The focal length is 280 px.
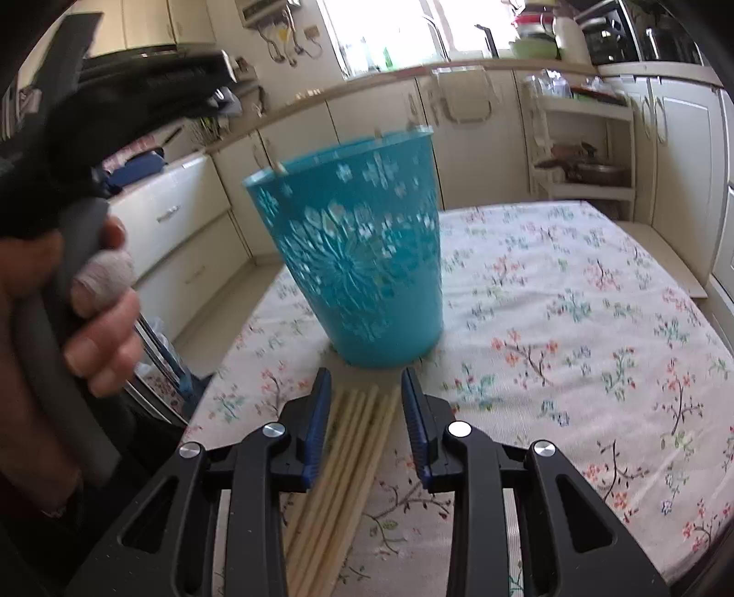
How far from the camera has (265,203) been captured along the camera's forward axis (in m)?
0.140

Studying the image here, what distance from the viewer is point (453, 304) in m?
0.254

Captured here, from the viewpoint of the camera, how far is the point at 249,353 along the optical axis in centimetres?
27.0

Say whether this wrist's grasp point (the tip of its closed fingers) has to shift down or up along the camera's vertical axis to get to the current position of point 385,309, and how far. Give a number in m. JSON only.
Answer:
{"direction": "up", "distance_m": 0.036}

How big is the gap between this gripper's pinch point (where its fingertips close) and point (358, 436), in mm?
64

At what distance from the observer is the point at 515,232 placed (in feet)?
1.075

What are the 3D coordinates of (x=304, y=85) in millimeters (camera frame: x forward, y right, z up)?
(1271, -377, 1325)

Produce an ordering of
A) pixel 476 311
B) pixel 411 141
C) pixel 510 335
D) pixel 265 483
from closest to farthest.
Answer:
pixel 265 483 → pixel 411 141 → pixel 510 335 → pixel 476 311

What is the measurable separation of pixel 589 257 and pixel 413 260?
24.2 centimetres

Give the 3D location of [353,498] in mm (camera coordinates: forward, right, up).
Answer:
(138, -8, -111)

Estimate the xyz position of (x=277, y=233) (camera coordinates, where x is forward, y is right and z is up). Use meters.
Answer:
(0.156, -0.053, 0.044)

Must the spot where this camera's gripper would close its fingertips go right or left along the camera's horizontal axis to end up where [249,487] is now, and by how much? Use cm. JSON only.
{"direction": "left", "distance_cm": 2.9}

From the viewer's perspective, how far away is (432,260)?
180mm

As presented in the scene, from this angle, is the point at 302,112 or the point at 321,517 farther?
the point at 302,112

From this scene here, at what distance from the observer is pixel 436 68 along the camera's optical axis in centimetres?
71.3

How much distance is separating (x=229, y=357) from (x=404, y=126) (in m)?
1.018

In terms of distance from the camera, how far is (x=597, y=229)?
280 millimetres

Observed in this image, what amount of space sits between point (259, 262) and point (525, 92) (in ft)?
5.145

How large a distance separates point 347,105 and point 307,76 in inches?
28.48

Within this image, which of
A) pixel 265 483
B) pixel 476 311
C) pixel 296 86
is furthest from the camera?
pixel 296 86

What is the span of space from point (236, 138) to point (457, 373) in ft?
4.667

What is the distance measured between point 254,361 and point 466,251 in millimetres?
266

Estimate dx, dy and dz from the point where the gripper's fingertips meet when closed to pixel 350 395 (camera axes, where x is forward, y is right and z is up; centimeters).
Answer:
(7.5, -1.4, -2.9)

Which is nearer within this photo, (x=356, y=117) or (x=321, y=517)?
(x=321, y=517)

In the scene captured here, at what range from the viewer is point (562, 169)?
2.135 feet

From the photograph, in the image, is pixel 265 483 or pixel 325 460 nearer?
pixel 265 483

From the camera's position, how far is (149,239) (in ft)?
2.951
